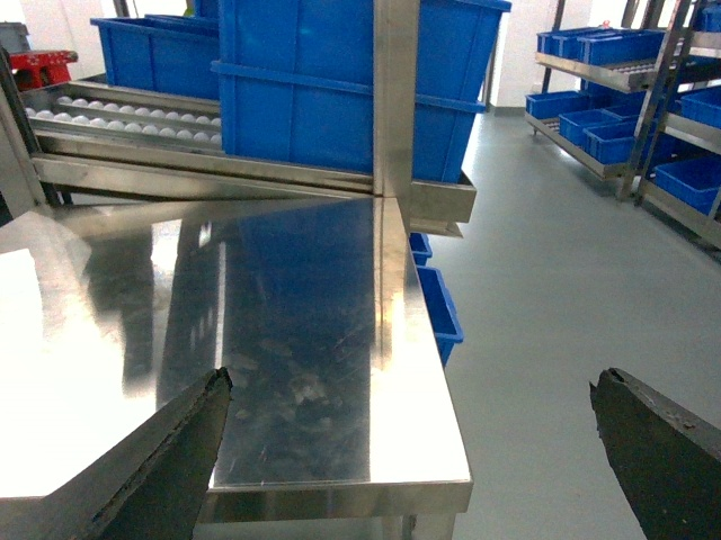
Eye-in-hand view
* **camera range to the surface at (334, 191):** 81.0 centimetres
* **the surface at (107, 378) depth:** 39.6 centimetres
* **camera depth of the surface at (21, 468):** 31.9 centimetres
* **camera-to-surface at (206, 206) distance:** 75.5 centimetres
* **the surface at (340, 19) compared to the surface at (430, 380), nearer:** the surface at (430, 380)
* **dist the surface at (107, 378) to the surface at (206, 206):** 41.9 centimetres
